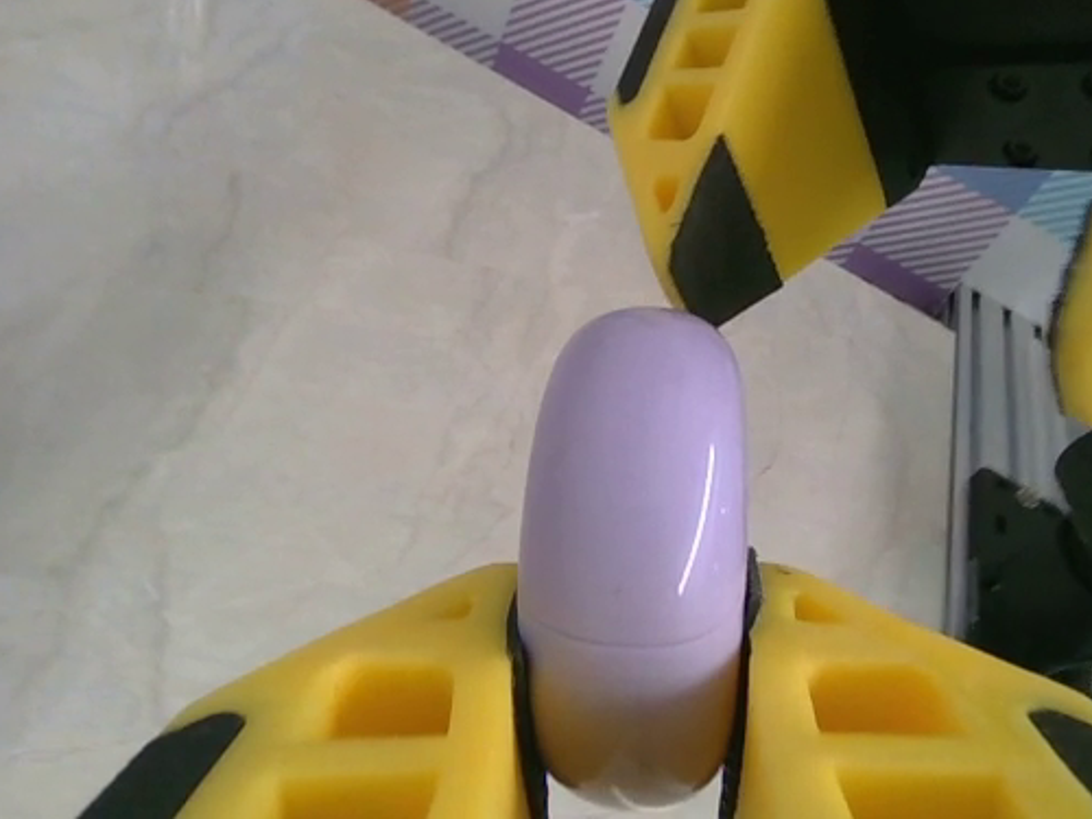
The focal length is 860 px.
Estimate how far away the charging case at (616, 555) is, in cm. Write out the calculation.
Physical size ≈ 1.9 cm
Edges: (518, 555), (748, 555)
Size in the image = 748 - 518 = 230 px
Depth = focal length * physical size / size in the image = 860 * 1.9 / 230 = 7.1 cm
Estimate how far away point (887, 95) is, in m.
0.158
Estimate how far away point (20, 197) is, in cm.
41.5
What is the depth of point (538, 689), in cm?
6.9
